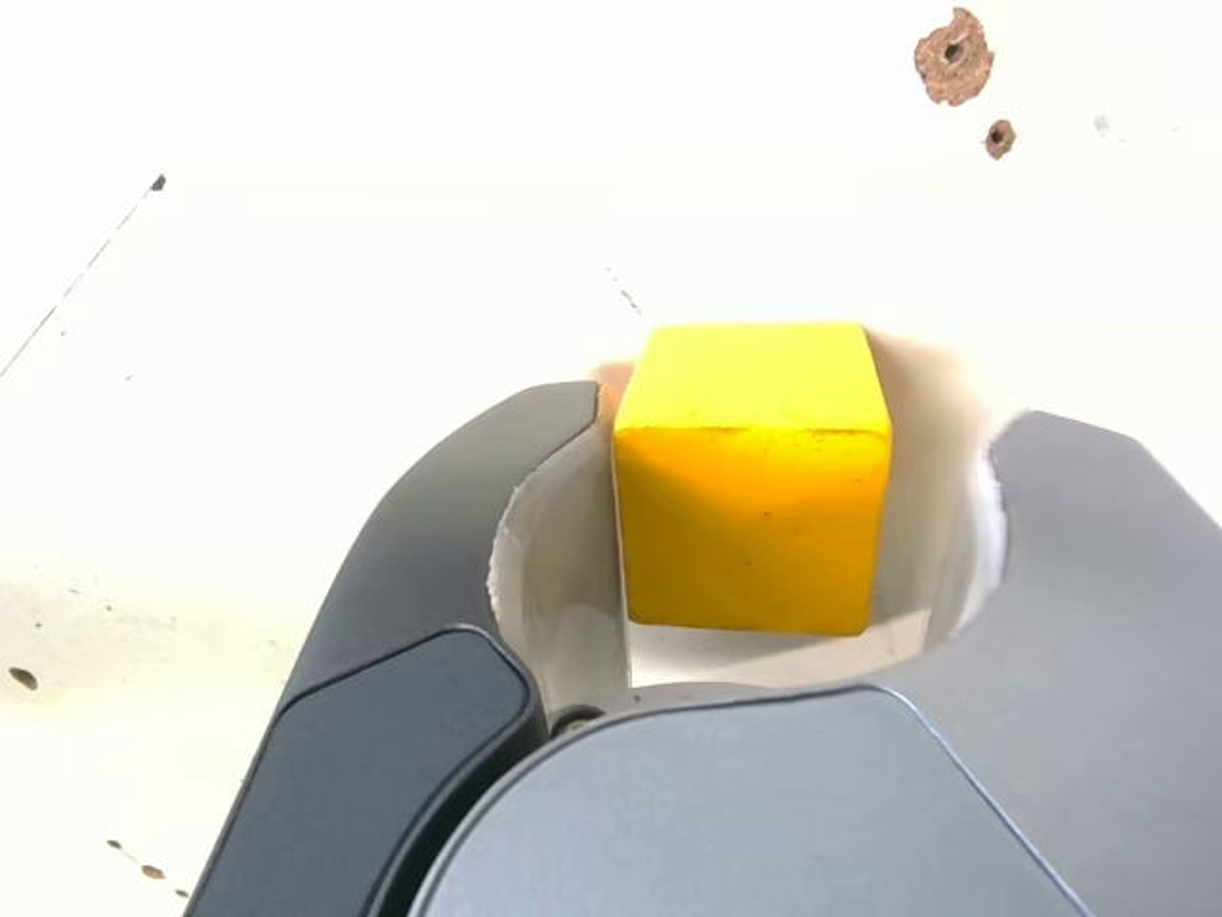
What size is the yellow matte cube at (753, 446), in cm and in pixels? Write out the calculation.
True span ≈ 5.4 cm
Endpoints: (753, 325), (753, 629)
Span in the image = 629 - 325 = 304 px
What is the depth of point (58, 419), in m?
0.188
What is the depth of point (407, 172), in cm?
13.8
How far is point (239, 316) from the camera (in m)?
0.161
